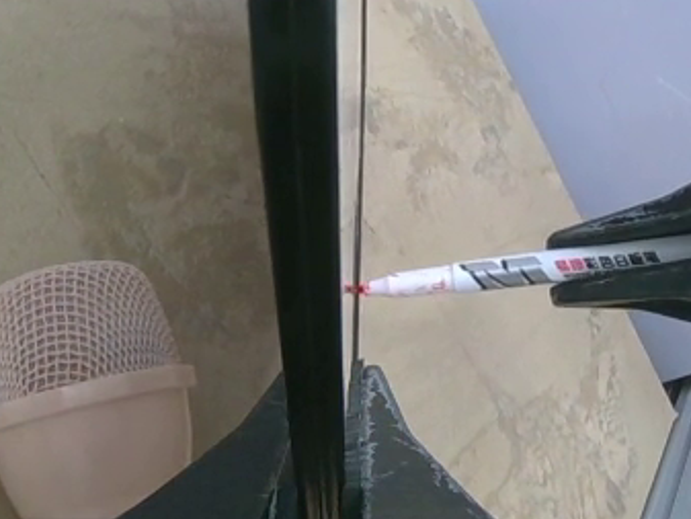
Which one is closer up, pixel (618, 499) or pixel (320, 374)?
Pixel (320, 374).

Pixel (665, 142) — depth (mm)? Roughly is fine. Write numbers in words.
Five hundred sixty millimetres.

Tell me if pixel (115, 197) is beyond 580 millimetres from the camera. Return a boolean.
False

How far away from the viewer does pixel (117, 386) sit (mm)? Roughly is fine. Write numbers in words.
One hundred seventy-four millimetres.

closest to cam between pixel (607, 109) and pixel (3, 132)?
Pixel (3, 132).

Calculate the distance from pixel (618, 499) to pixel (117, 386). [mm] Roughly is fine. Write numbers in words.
Three hundred fifty-seven millimetres.

